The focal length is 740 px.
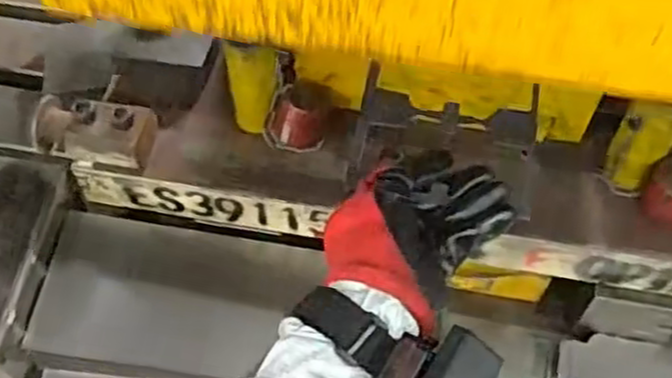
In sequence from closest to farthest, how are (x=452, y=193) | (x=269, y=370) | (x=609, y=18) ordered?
(x=609, y=18), (x=269, y=370), (x=452, y=193)

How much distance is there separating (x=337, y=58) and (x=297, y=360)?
0.985 ft

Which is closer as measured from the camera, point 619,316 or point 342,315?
point 342,315

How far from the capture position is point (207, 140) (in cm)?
61.1

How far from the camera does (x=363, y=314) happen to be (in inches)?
14.78

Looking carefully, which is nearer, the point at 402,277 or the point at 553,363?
the point at 402,277

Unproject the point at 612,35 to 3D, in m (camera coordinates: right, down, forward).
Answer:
(0.086, -0.047, 0.232)

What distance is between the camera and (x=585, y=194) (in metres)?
0.583

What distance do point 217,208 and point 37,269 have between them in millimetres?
145

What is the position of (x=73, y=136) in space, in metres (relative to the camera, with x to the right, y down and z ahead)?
(-0.204, -0.040, 0.579)

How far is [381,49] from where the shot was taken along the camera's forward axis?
25.5 cm

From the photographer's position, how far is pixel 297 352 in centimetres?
36.6

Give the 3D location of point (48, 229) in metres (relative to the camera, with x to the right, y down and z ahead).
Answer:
(-0.223, 0.032, 0.574)

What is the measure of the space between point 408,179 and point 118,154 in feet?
0.792

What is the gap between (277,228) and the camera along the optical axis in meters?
0.597

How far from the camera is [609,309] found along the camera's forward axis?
594 mm

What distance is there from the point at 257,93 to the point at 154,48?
12.7 centimetres

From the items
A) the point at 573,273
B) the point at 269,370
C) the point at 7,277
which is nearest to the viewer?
the point at 269,370

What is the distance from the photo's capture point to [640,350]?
621mm

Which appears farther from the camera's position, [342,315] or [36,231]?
[36,231]

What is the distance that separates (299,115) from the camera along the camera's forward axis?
1.909 feet

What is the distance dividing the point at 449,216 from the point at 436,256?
0.093 ft

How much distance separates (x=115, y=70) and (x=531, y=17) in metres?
0.480
